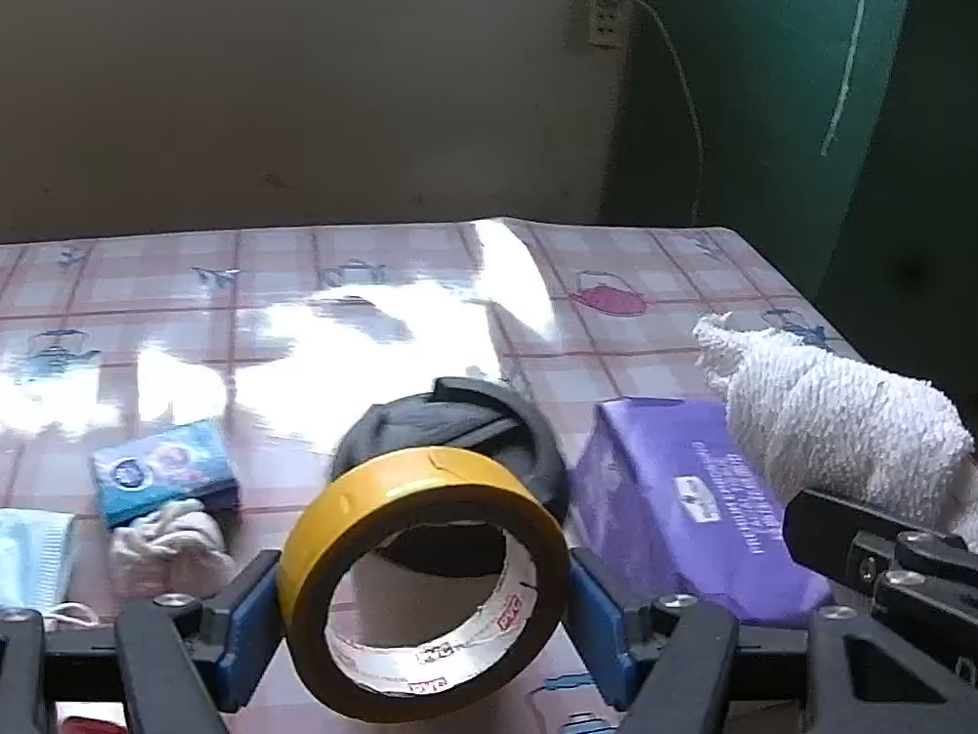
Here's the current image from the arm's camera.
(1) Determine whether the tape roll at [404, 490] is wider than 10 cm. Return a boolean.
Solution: False
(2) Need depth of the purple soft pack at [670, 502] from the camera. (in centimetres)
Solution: The camera is separated from the purple soft pack at [670, 502] by 29.6 cm.
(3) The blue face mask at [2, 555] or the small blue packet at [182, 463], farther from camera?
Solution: In this photo, of the blue face mask at [2, 555] and the small blue packet at [182, 463], the more distant one is the small blue packet.
